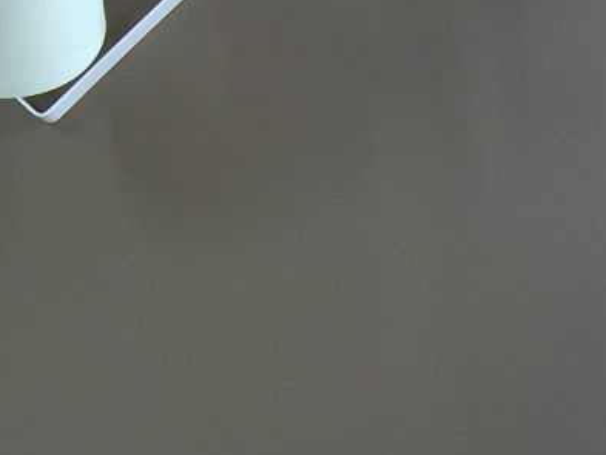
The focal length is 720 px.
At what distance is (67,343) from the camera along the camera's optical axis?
13.67 inches

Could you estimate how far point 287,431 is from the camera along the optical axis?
34.7cm

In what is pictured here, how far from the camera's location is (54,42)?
248mm

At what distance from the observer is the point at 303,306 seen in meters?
0.35

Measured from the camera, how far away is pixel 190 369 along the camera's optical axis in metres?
0.35

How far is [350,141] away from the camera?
0.36 meters

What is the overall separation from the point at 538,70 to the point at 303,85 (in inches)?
4.80

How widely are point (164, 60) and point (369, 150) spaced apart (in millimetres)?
110

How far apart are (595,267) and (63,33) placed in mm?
268

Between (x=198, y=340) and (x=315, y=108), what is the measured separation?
12.7cm

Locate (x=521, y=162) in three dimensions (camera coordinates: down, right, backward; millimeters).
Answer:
(-33, 112, -358)

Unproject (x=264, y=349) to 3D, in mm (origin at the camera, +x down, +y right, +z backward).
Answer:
(59, -18, -349)

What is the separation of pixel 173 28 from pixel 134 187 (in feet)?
0.26

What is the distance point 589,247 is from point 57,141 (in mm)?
268

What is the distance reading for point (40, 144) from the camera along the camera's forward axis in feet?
1.16

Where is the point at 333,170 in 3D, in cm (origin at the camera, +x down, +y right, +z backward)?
(-2.8, 1.5, -35.5)

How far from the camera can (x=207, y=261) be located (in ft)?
1.15

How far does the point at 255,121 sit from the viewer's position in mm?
356
